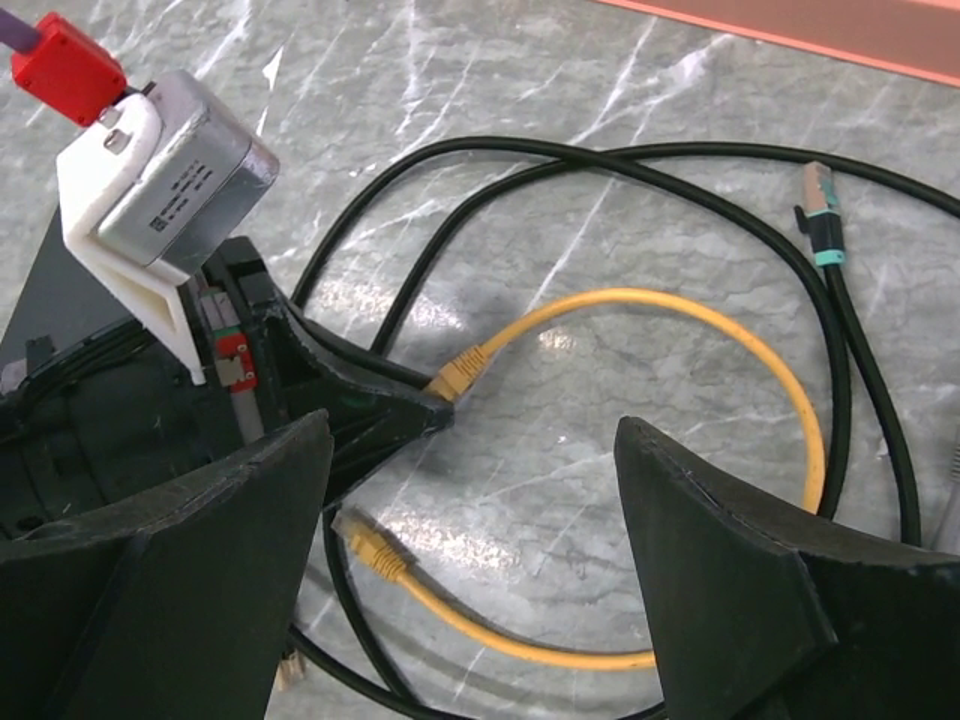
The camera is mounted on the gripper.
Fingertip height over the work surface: 12.8 centimeters
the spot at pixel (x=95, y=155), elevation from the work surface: 17.1 centimeters
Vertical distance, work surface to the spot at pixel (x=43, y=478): 14.1 centimeters
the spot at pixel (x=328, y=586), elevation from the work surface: 0.0 centimeters
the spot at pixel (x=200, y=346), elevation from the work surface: 13.3 centimeters
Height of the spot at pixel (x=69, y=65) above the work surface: 17.2 centimeters
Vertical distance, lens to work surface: 27.0 centimeters
